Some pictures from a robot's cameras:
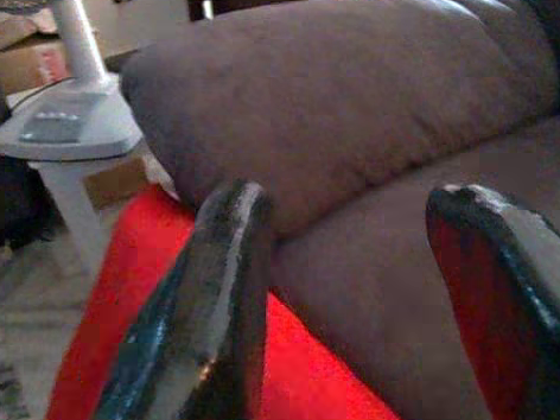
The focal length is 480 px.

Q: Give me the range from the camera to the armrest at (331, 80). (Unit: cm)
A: 47.1 cm
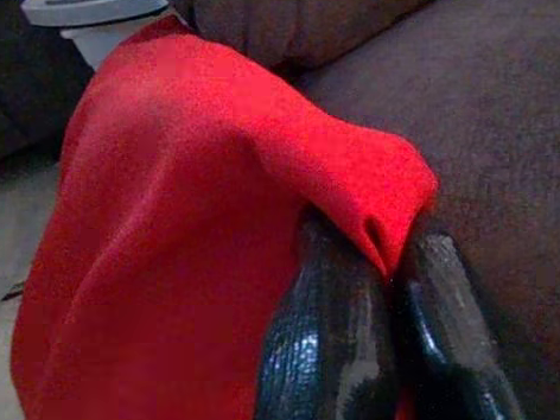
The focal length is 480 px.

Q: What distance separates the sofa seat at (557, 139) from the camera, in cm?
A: 17.6 cm
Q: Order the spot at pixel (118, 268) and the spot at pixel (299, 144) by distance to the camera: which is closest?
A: the spot at pixel (299, 144)
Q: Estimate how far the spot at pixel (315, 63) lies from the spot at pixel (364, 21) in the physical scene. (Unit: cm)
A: 3.6 cm
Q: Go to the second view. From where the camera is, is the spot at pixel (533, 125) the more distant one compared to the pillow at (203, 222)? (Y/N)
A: Y
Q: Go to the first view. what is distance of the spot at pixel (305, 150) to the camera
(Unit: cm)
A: 44.2 cm
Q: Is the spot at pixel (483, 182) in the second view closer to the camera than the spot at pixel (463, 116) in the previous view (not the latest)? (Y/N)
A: Y
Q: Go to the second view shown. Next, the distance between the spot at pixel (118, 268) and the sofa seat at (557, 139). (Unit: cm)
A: 16.2 cm
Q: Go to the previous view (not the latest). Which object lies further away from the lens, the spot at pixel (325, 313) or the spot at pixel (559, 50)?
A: the spot at pixel (559, 50)
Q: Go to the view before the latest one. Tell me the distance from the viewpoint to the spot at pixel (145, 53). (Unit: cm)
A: 50.2 cm
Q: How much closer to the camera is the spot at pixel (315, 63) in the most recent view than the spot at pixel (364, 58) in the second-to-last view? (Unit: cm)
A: 21.9 cm
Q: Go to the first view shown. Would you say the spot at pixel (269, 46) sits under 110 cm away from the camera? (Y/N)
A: Y
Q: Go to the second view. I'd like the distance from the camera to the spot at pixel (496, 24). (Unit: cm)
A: 23.0 cm
